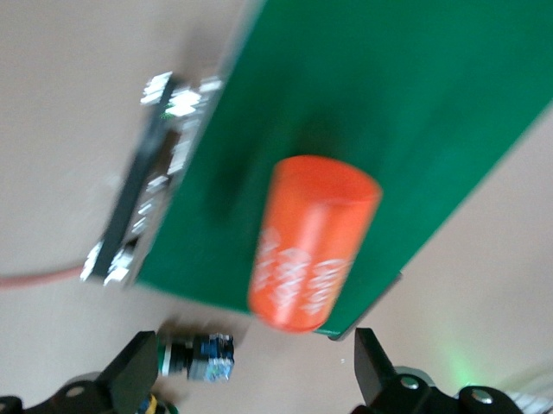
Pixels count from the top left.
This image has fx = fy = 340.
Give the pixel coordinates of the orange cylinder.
(311, 246)
